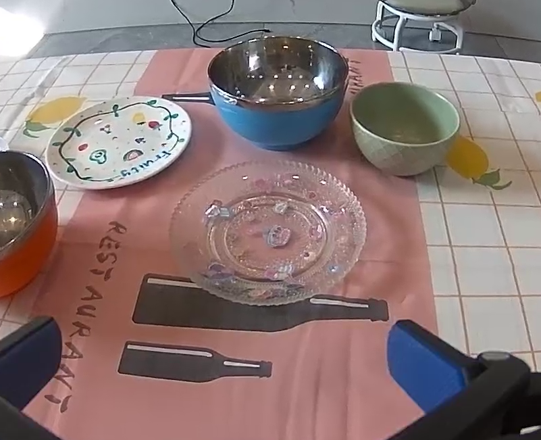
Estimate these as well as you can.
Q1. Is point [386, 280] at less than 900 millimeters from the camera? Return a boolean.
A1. True

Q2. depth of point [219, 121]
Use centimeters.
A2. Roughly 49.9 centimeters.

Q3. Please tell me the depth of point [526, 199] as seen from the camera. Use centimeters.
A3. Roughly 41.2 centimeters.

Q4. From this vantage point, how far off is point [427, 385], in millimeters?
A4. Roughly 110 millimeters.

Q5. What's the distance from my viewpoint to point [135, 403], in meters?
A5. Roughly 0.294 meters.

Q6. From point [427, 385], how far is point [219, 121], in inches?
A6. Roughly 16.6 inches.

